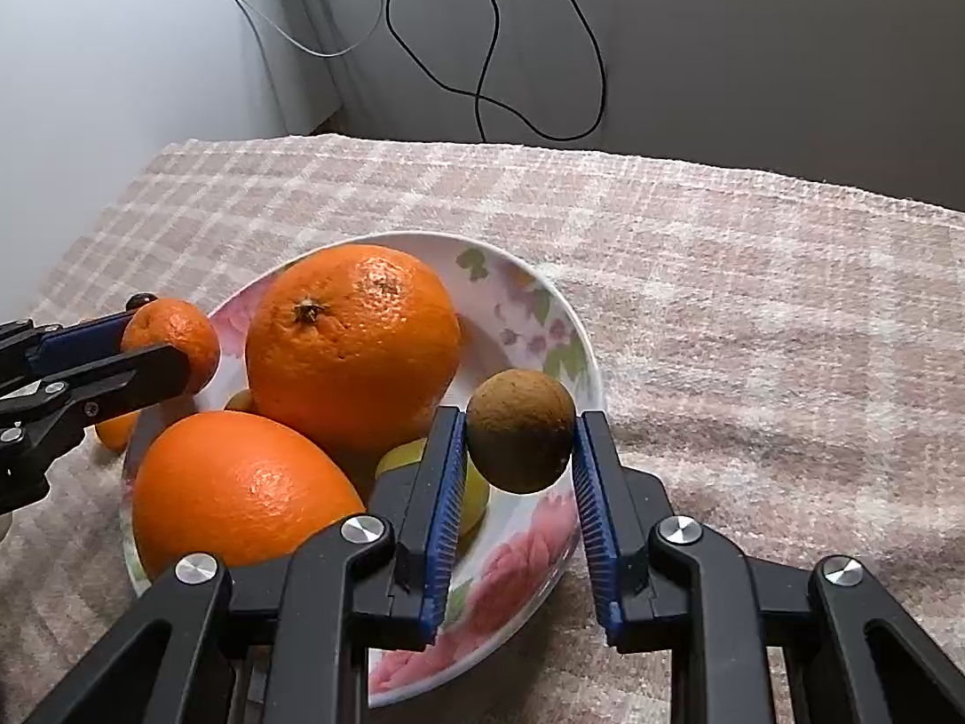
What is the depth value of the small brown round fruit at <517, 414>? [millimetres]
I'd estimate 110 millimetres.
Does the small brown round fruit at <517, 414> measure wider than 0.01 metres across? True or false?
true
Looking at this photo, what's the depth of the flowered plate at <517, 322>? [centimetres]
Estimated at 18.6 centimetres.
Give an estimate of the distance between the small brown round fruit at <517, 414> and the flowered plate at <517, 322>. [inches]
I get 3.1 inches.
